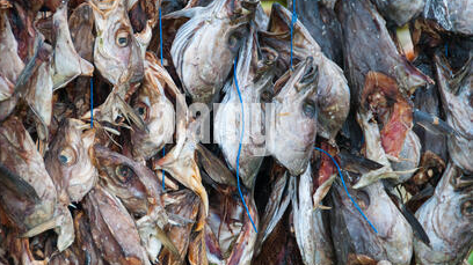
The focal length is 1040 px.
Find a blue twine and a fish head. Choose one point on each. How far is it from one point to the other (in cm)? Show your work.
Blue twine: at (241, 141), depth ≈ 188.7 cm
Fish head: at (295, 117), depth ≈ 188.0 cm
Offset across the image ≈ 10.6 cm
Depth offset = 188.7 - 188.0 = 0.7 cm
Straight-line distance = √(offset across the image² + depth offset²) = √(10.6² + 0.7²) = 10.6 cm
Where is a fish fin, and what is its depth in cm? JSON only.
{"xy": [15, 183], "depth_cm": 171.3}
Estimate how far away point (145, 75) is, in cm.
187.4
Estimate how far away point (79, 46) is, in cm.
182.0
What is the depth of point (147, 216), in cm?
185.0
